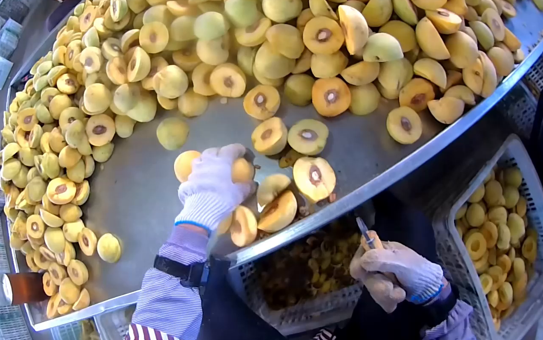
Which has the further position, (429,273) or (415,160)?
(415,160)

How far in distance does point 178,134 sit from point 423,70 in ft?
1.509

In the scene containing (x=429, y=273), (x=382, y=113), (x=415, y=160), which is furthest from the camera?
(x=382, y=113)

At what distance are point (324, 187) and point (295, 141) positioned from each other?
8.5 centimetres

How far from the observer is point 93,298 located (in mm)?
486

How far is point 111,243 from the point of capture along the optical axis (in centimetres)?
46.9

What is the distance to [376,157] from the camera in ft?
1.396

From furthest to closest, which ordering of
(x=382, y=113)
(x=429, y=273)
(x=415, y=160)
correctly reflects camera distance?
(x=382, y=113), (x=415, y=160), (x=429, y=273)

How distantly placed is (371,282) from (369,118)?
27.3cm

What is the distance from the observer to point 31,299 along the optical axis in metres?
0.468

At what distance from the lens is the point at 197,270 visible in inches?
12.37

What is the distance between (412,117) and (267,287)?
0.589 metres

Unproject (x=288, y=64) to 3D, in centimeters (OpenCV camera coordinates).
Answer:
(3.4, -17.9, 42.4)

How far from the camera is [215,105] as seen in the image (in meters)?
0.502

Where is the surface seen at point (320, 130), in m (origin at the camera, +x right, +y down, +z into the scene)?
(0.081, -0.063, 0.420)

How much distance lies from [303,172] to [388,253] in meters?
0.176

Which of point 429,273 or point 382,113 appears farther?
point 382,113

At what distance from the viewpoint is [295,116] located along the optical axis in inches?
18.42

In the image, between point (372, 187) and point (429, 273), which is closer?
point (429, 273)

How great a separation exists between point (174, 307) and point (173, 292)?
20mm

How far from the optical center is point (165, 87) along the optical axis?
0.441 m

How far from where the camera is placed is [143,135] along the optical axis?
527mm

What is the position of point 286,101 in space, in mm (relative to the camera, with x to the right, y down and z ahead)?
(30, -127, 484)
